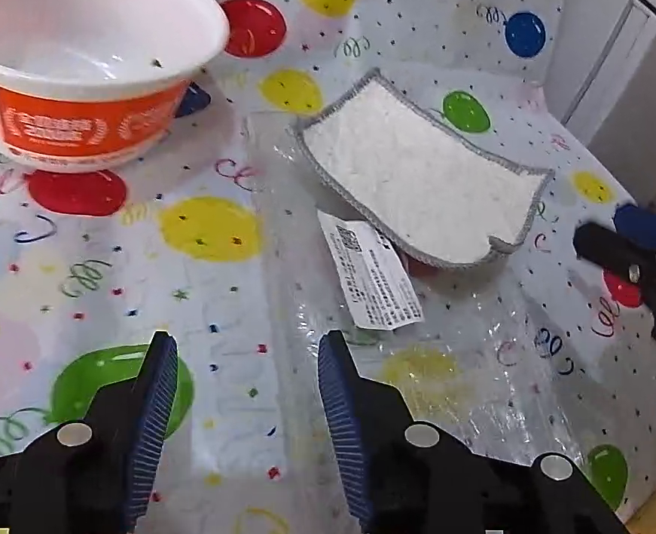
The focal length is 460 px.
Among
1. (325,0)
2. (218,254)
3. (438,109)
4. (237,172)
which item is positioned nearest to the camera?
(218,254)

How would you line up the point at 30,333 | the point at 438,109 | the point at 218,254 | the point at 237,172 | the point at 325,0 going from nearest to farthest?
the point at 30,333 → the point at 218,254 → the point at 237,172 → the point at 325,0 → the point at 438,109

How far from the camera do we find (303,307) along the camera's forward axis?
0.643 feet

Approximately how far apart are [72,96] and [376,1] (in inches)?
9.91

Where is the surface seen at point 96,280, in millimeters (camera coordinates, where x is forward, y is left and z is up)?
(171, 93, -7)

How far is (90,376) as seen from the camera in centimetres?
14.7

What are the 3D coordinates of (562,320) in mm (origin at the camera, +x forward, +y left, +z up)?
(248, -140, -33)

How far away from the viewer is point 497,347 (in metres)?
0.222

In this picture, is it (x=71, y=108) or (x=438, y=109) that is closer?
(x=71, y=108)

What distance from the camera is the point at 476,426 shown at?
189mm

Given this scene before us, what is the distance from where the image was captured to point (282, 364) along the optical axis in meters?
0.176

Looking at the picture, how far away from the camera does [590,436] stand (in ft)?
0.670

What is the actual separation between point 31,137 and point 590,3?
0.670 metres

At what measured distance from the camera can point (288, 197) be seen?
0.775ft

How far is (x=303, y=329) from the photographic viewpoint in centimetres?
18.9

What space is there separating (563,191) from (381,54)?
0.588ft

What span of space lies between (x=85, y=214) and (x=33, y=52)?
12.7 cm

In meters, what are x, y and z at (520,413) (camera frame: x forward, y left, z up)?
(0.201, -0.094, -0.070)

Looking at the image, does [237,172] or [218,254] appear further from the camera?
[237,172]

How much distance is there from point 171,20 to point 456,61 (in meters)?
0.245

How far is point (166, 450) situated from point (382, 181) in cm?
17.0

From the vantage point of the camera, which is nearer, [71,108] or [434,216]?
[71,108]

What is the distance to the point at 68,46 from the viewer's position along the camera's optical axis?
232 mm
